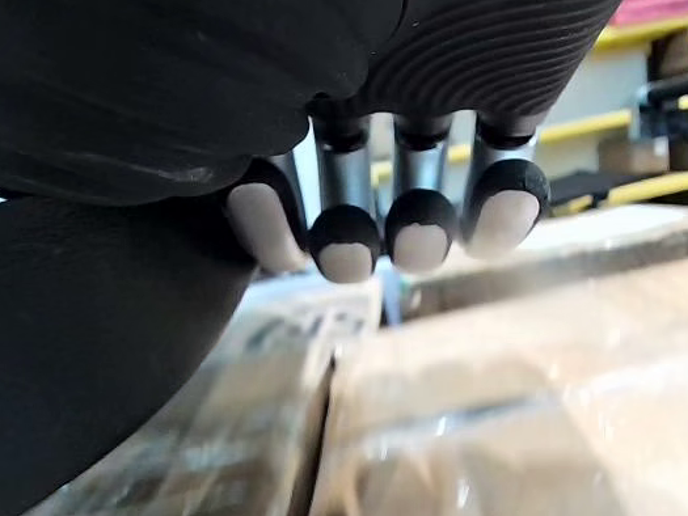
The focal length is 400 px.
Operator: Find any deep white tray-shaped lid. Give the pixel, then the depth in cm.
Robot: No deep white tray-shaped lid in view, so I can't say.
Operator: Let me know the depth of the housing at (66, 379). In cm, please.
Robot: 7.1 centimeters, roughly.
